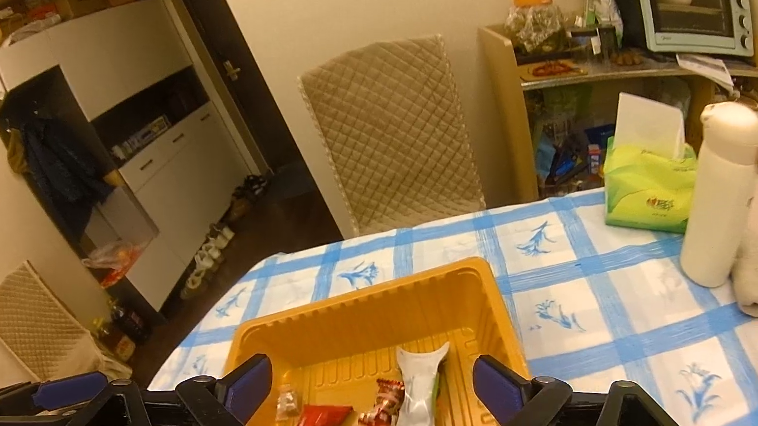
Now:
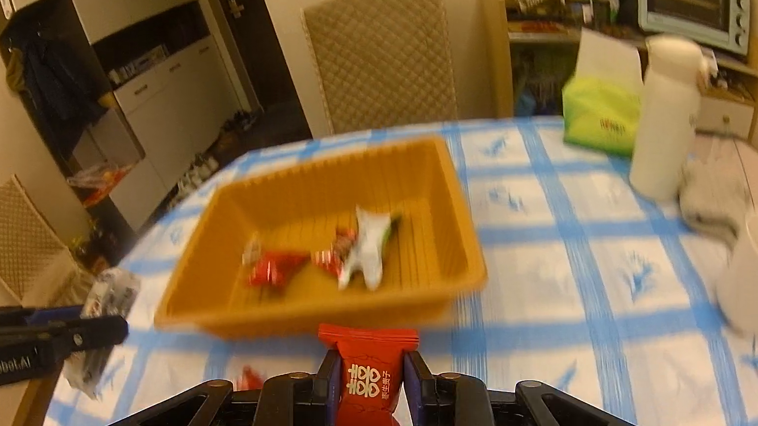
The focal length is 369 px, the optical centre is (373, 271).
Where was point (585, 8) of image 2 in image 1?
[594, 40]
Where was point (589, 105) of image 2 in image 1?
[634, 182]
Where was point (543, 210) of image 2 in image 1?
[598, 325]
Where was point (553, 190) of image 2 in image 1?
[605, 295]
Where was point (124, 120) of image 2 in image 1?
[132, 197]
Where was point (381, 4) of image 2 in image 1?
[381, 63]
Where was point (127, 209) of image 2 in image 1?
[145, 288]
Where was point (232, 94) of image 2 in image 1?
[239, 159]
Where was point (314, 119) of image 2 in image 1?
[327, 190]
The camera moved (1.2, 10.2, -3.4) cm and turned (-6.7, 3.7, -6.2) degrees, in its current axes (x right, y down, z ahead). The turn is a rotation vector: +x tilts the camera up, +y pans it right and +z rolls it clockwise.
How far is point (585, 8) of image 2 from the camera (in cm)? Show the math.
Same point in image 1: (594, 40)
Lens distortion: too large to triangulate
Depth ≈ 66.4 cm
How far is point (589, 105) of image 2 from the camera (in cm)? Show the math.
Same point in image 1: (634, 182)
Lens distortion: too large to triangulate
Depth ≈ 37.7 cm
